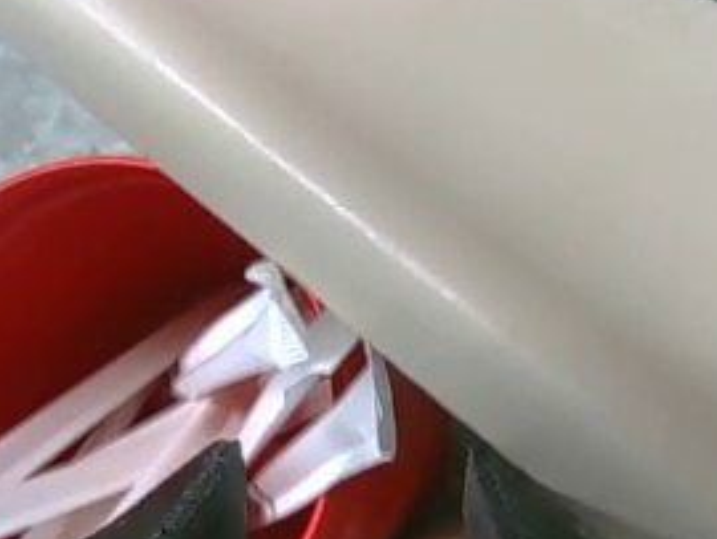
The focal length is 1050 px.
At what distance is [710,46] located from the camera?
0.380ft

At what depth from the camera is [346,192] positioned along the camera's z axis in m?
0.120

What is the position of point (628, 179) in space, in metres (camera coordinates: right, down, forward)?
(0.030, -0.010, 0.115)

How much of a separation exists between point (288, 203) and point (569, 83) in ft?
0.116

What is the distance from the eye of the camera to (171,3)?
0.421 ft

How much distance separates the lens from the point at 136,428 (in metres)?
0.257

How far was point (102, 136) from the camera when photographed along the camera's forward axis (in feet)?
1.266

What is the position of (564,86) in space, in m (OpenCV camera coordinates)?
(0.023, -0.021, 0.118)

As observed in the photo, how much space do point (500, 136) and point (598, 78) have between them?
0.042 ft

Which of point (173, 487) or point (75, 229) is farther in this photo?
point (75, 229)

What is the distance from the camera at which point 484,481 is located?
4.87 inches

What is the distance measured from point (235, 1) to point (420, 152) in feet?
0.097

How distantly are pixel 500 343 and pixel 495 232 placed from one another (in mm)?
12

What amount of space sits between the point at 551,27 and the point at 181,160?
0.161 ft

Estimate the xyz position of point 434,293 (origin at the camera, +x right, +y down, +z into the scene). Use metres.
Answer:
(0.009, 0.003, 0.117)

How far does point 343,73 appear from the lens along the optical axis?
0.404ft

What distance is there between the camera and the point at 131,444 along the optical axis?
24.4 centimetres

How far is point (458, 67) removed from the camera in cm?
12.1

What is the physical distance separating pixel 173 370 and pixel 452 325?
0.179 meters
